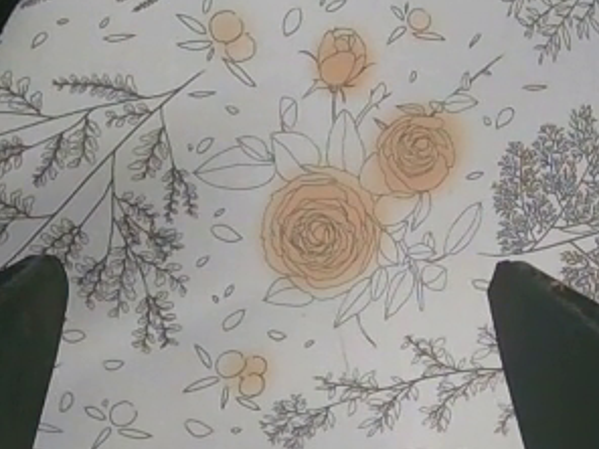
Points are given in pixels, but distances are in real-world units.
The estimated distance from the spot at [512, 160] to the spot at [320, 215] is 7 cm.
From the spot at [371, 272] to the spot at [75, 272] it is 9 cm.
As the crow flies, the spot at [345, 87] to the spot at [258, 193] is 4 cm.
Looking through the camera, the spot at [371, 272] is about 26 cm away.
The spot at [512, 160] sits 27 cm from the camera.
Looking through the camera, the spot at [320, 215] is about 26 cm away.
